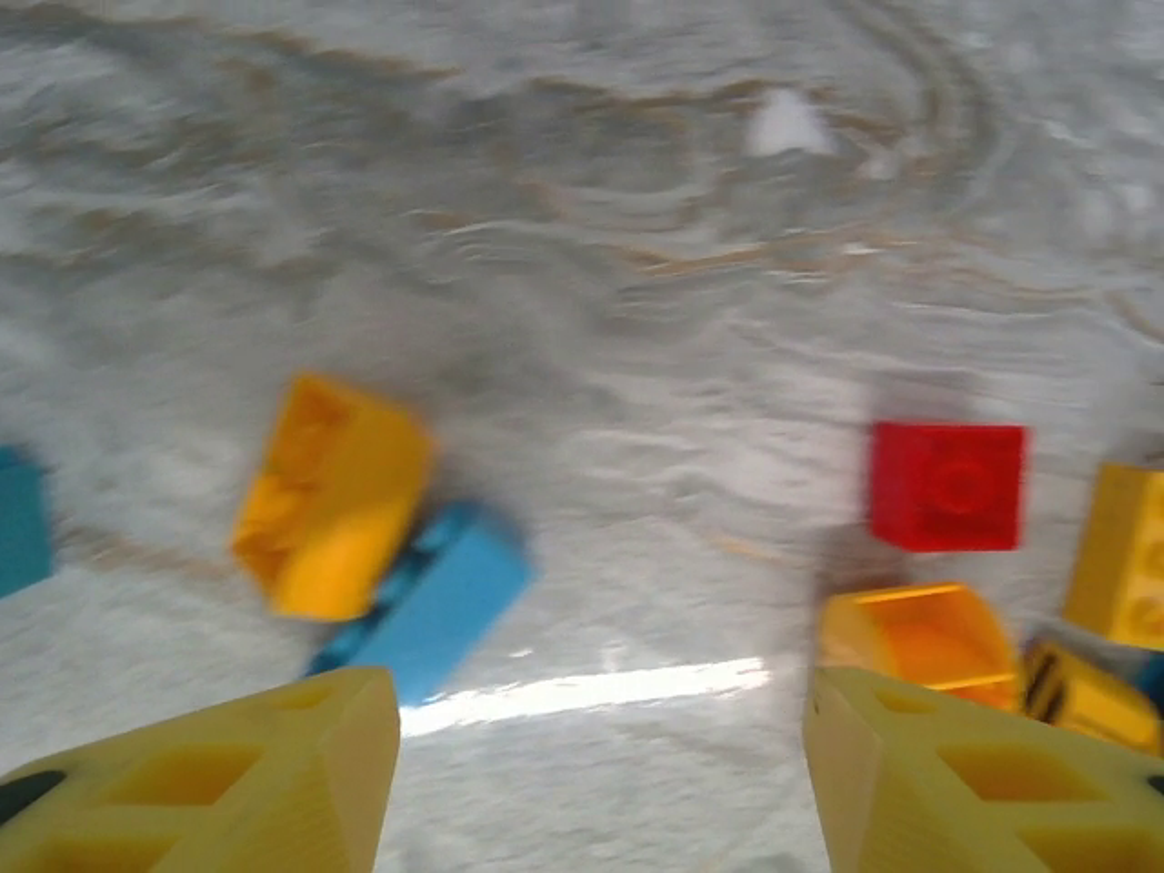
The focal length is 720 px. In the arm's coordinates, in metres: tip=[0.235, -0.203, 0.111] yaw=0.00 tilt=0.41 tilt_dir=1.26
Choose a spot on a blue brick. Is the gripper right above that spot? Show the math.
Blue brick: at (462, 571)
Going straight down, the gripper lands at: (552, 549)
Error right in the picture ≈ -0.022 m
Error up in the picture ≈ 0.002 m
Picture right, in the arm's axes = (cos(yaw), sin(yaw)) = (cos(0.00), sin(0.00)) = (1.000, 0.000)
Picture up, in the arm's axes = (-sin(yaw), cos(yaw)) = (0.000, 1.000)
Move = error right · picture right + error up · picture up = -0.022 · (1.000, 0.000) + 0.002 · (0.000, 1.000) = (-0.022, 0.002) m
New position = tip + move = (0.235, -0.203) + (-0.022, 0.002) = (0.213, -0.201) m
Length of the move = √((-0.022)² + 0.002²) = 0.022 m
Lined up (within 0.02 m)? 0.022 ≥ 0.02, so no
